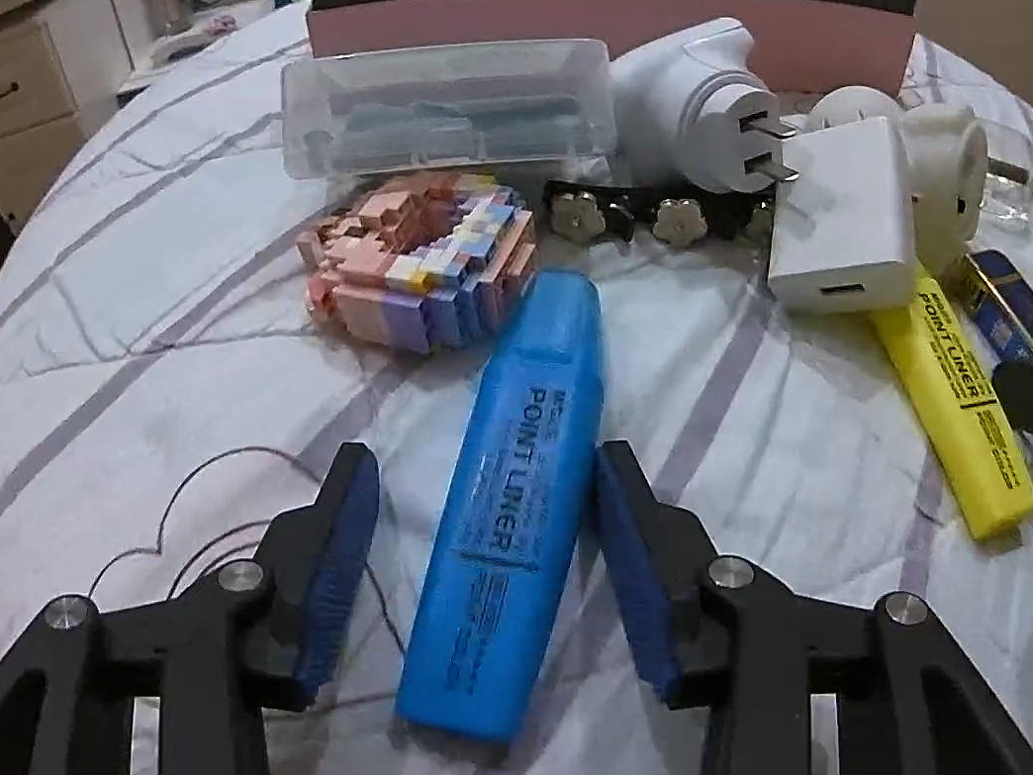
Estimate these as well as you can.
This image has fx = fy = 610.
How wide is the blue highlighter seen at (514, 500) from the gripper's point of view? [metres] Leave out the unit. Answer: 0.024
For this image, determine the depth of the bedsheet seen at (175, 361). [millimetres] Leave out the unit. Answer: 145
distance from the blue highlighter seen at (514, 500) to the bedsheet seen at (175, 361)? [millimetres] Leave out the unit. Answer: 97
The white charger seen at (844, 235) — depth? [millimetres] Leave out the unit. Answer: 134
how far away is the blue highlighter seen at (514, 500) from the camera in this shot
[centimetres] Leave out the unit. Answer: 10.2
